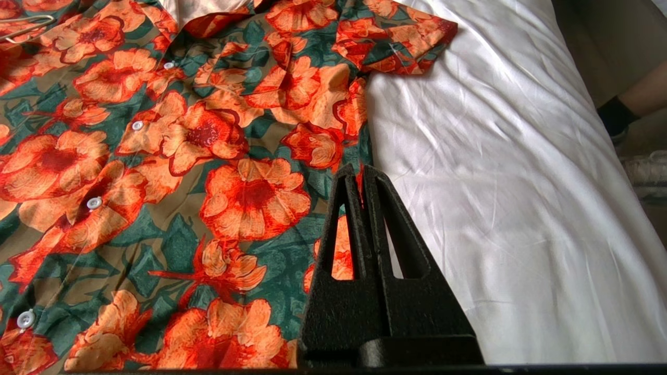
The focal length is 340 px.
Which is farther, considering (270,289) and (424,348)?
(270,289)

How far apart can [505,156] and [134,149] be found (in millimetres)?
396

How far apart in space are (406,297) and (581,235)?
0.31m

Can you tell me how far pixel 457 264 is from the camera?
287 millimetres

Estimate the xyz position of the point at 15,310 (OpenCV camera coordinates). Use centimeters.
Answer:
(-25.1, 9.6, 26.1)

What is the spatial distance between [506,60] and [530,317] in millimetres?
326

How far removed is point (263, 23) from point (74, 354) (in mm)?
438

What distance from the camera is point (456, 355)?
63 mm

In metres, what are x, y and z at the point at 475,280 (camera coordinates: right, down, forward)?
(0.116, 0.077, 0.279)

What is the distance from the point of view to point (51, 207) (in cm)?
31.8

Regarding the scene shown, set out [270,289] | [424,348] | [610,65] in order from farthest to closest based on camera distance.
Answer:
[610,65] > [270,289] > [424,348]

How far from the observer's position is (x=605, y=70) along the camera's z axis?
116.1 cm

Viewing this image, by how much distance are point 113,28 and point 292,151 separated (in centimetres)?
35.5

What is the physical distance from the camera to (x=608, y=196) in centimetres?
33.5

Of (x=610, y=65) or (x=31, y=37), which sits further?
(x=610, y=65)

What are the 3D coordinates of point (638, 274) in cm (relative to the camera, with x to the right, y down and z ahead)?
(25.8, 7.4, 28.5)

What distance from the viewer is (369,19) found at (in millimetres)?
481

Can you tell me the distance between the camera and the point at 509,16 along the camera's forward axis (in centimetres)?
49.4

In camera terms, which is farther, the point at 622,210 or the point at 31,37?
the point at 31,37

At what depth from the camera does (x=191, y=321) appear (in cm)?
26.5

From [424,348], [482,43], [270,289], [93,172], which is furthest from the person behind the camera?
[482,43]

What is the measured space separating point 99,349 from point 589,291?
1.274ft

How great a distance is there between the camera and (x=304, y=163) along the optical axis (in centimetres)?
35.3
